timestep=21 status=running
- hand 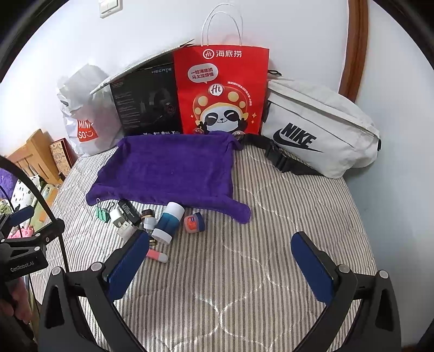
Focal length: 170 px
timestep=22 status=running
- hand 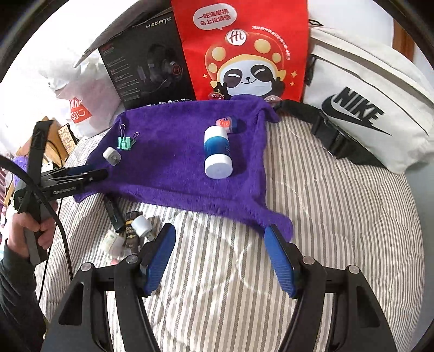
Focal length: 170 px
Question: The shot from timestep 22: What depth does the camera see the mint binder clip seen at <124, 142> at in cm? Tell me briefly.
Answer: Its depth is about 29.8 cm.

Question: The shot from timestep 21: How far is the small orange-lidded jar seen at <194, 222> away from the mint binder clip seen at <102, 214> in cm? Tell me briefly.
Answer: Somewhere around 21.9 cm.

